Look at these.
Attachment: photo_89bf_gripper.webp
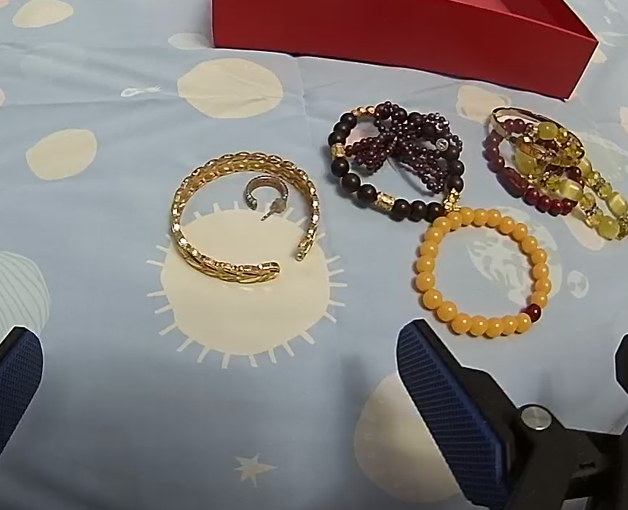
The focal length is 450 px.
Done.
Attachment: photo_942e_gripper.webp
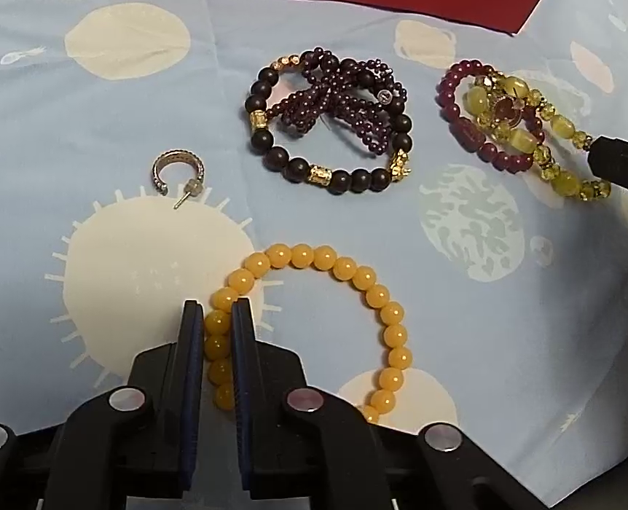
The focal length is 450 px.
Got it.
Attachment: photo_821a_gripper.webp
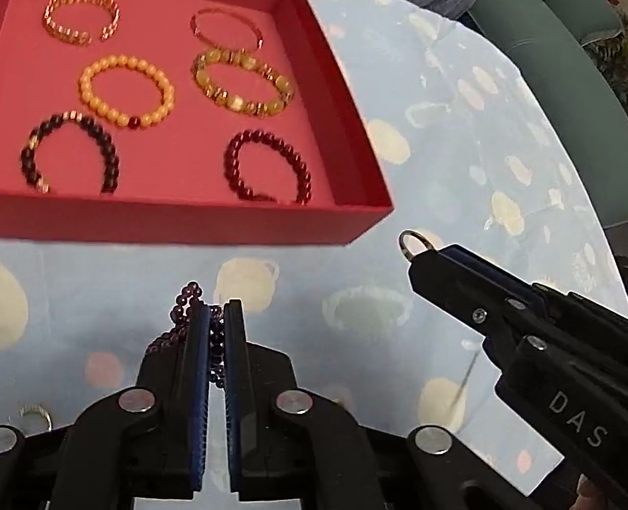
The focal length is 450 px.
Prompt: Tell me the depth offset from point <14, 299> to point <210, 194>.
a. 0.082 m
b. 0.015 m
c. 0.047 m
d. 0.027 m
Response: a. 0.082 m

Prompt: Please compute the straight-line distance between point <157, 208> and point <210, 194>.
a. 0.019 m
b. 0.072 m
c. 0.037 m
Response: b. 0.072 m

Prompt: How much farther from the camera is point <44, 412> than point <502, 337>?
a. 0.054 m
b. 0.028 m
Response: b. 0.028 m

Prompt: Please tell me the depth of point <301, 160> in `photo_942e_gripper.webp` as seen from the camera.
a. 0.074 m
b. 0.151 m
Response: b. 0.151 m

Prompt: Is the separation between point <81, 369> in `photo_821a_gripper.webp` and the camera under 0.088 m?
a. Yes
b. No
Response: b. No

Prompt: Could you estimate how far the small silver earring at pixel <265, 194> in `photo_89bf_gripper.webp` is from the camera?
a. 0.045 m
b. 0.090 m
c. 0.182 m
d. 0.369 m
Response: c. 0.182 m

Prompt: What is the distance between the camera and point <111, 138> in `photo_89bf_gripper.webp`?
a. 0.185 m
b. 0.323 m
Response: a. 0.185 m

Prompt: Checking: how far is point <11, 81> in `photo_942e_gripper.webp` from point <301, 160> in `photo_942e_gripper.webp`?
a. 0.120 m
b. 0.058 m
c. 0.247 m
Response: a. 0.120 m

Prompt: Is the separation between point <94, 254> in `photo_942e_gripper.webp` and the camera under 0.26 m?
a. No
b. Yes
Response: b. Yes

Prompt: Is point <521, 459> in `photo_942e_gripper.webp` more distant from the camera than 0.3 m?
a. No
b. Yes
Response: a. No

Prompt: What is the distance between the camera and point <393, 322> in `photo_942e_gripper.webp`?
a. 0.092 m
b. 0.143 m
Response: b. 0.143 m

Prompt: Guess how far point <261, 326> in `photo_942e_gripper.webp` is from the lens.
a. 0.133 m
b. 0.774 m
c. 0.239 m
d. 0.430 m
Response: a. 0.133 m

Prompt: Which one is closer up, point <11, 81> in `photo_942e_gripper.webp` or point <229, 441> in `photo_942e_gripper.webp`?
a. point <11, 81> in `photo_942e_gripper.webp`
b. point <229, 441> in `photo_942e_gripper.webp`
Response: b. point <229, 441> in `photo_942e_gripper.webp`

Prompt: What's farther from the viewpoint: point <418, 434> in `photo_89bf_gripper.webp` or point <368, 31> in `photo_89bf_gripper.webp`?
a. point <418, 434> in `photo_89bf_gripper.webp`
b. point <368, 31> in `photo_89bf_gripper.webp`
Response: b. point <368, 31> in `photo_89bf_gripper.webp`

